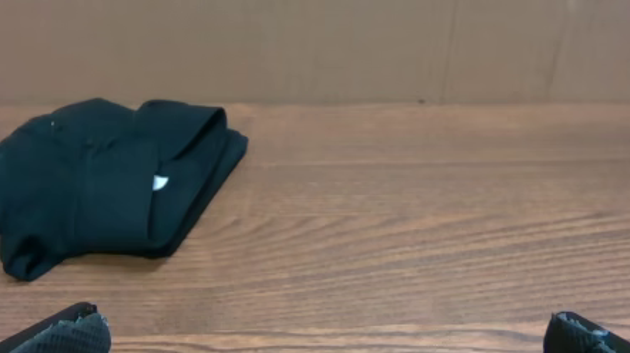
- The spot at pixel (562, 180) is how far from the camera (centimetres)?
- Roughly 45.6 cm.
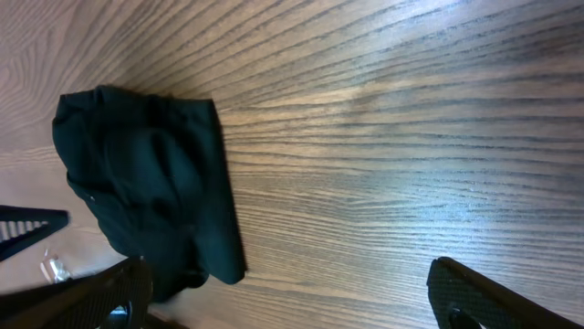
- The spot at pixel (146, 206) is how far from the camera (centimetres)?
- Roughly 27.6 cm.
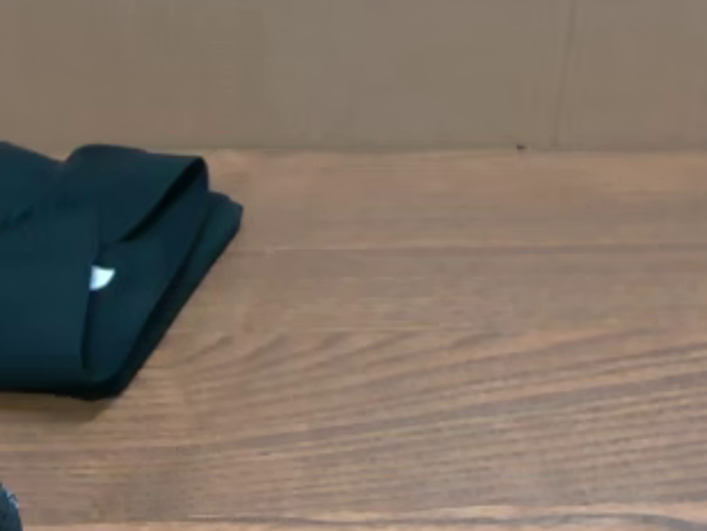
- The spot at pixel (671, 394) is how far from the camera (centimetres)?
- Roughly 36.2 cm.
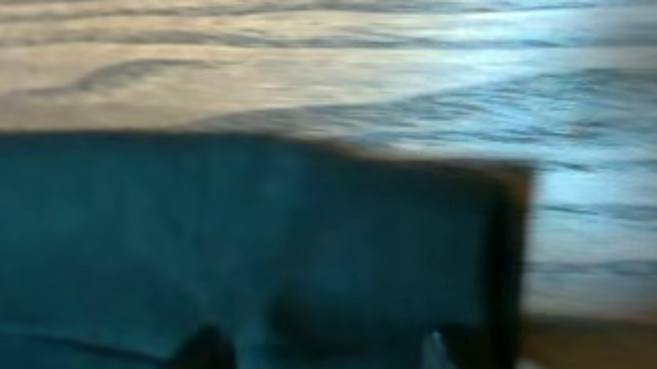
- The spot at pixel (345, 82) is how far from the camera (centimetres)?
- Roughly 11.4 cm.
